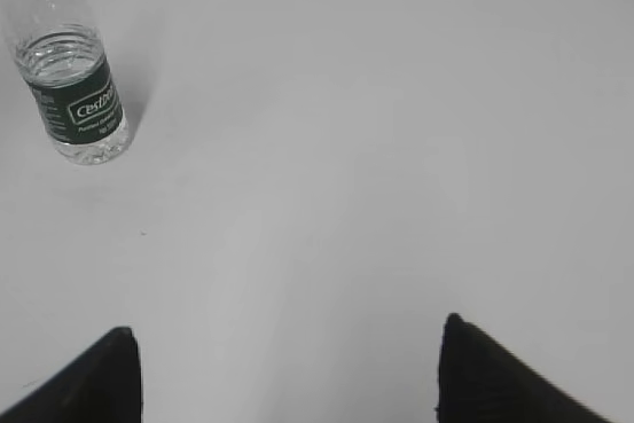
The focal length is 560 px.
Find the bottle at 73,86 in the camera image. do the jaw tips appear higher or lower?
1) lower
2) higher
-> 1
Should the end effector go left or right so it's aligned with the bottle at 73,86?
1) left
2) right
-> 1
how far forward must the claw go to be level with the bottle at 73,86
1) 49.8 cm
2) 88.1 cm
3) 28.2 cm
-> 3
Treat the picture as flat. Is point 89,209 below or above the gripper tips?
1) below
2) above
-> 2
